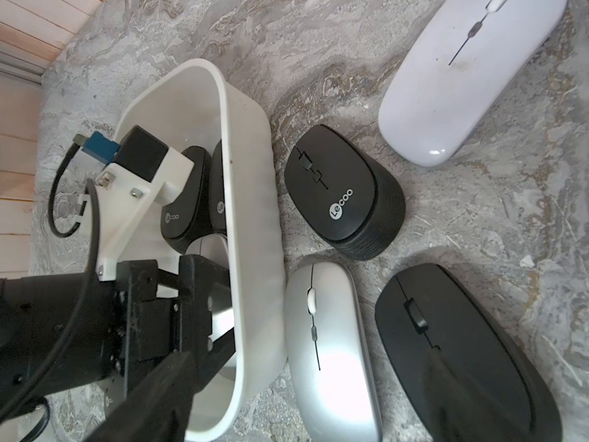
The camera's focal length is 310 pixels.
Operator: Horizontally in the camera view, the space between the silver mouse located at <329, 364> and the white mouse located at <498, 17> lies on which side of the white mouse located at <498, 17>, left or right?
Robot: Left
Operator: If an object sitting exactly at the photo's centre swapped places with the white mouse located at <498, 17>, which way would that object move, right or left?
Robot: Right
